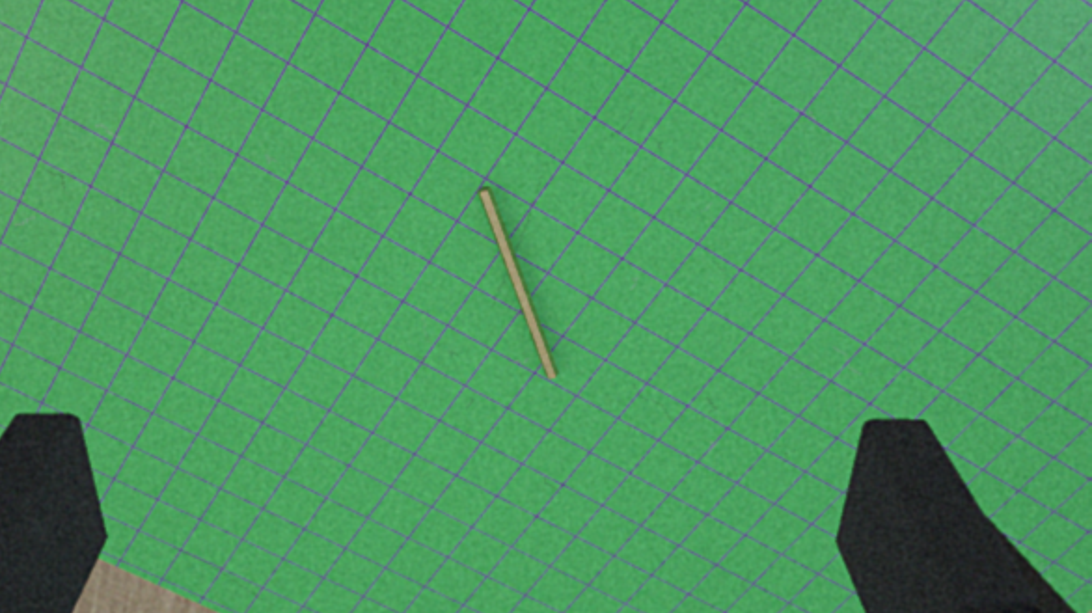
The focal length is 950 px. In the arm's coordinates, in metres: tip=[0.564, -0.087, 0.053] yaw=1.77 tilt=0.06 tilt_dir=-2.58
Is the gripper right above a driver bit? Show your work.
Driver bit: at (517, 280)
Spot straight below the gripper: (491, 164)
Offset right in the picture: about 0.006 m
Offset up in the picture: about -0.028 m
Picture right, in the arm's axes = (cos(yaw), sin(yaw)) = (cos(1.77), sin(1.77)) = (-0.198, 0.980)
Picture up, in the arm's axes = (-sin(yaw), cos(yaw)) = (-0.980, -0.198)
Move = offset right * picture right + offset up * picture up = 0.006 * (-0.198, 0.980) + (-0.028) * (-0.980, -0.198) = (0.026, 0.011) m
New position = tip + move = (0.564, -0.087) + (0.026, 0.011) = (0.590, -0.076) m
Distance to move = sqrt(0.026^2 + 0.011^2) = 0.028 m
Lined up (within 0.02 m)? 0.028 >= 0.02, so no
